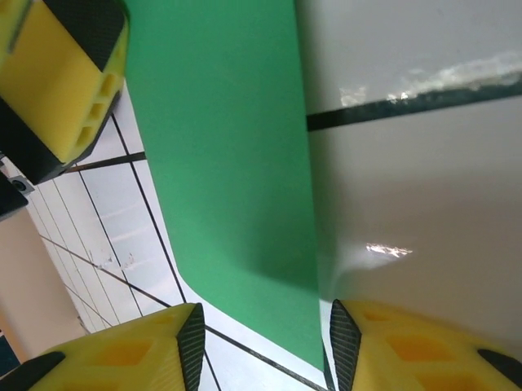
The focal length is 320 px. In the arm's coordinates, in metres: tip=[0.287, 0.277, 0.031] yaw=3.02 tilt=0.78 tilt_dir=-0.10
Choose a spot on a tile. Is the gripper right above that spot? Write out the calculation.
Tile: pixel (418, 193)
Spot straight below the gripper: (307, 285)
Offset right in the image ≈ 0.027 m
Offset up in the image ≈ 0.043 m
Image right, in the arm's axes = (cos(yaw), sin(yaw)) = (cos(3.02), sin(3.02)) = (-0.993, 0.121)
Image up, in the arm's axes = (-sin(yaw), cos(yaw)) = (-0.121, -0.993)
Move = offset right × image right + offset up × image up = 0.027 × (-0.993, 0.121) + 0.043 × (-0.121, -0.993) = (-0.032, -0.039) m
Target = tip + move = (0.287, 0.277) + (-0.032, -0.039) = (0.255, 0.238) m
Length of the move = √((-0.032)² + (-0.039)²) = 0.050 m
Lined up (within 0.02 m)? 0.050 ≥ 0.02, so no
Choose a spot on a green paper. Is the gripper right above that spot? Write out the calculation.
Green paper: pixel (214, 68)
Spot straight below the gripper: (307, 285)
Offset right in the image ≈ -0.036 m
Offset up in the image ≈ 0.064 m
Image right, in the arm's axes = (cos(yaw), sin(yaw)) = (cos(3.02), sin(3.02)) = (-0.993, 0.121)
Image up, in the arm's axes = (-sin(yaw), cos(yaw)) = (-0.121, -0.993)
Move = offset right × image right + offset up × image up = -0.036 × (-0.993, 0.121) + 0.064 × (-0.121, -0.993) = (0.028, -0.068) m
Target = tip + move = (0.287, 0.277) + (0.028, -0.068) = (0.315, 0.209) m
Length of the move = √(0.028² + (-0.068)²) = 0.074 m
Lined up (within 0.02 m)? 0.074 ≥ 0.02, so no
